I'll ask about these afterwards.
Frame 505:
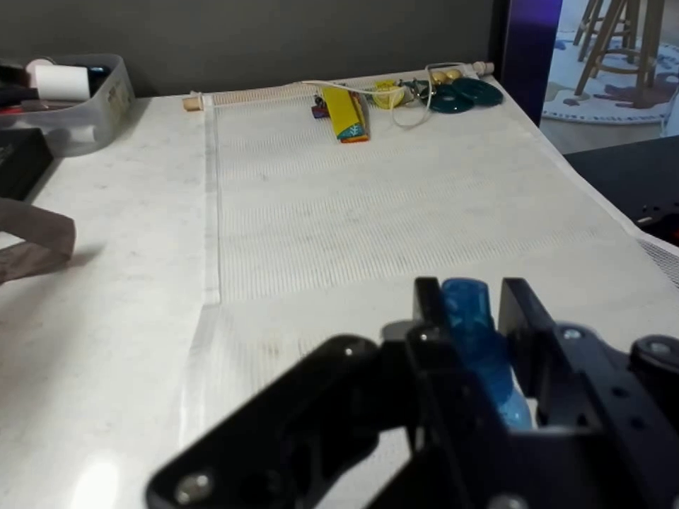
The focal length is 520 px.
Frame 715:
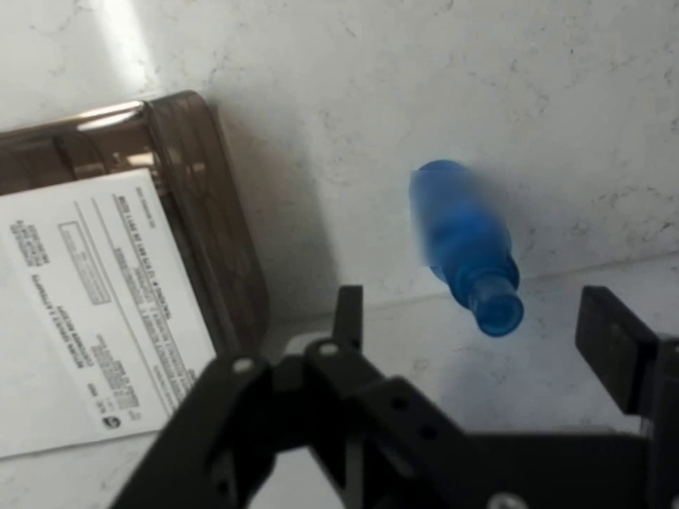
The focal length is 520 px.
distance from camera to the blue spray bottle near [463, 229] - 6.8 inches
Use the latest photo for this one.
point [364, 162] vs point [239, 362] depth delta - 5.7 inches
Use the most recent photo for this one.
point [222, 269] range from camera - 8.9 inches
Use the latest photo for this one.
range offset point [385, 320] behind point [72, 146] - 3.7 inches
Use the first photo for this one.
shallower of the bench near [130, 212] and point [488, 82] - the bench near [130, 212]
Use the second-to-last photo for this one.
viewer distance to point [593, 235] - 13.9 inches
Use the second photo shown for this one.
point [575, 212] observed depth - 10.5 inches
